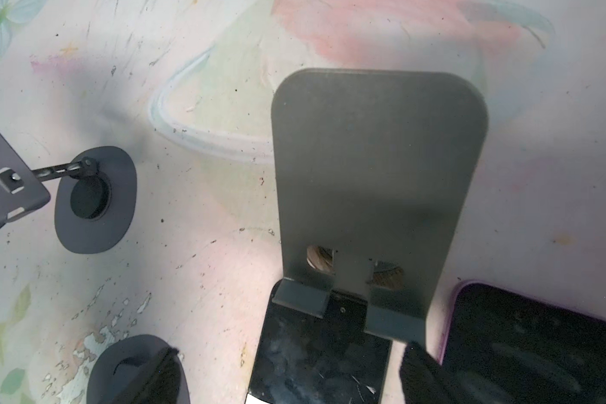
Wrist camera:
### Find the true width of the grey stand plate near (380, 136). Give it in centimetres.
6.7cm.

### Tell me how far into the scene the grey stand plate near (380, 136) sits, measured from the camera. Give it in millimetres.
94mm.

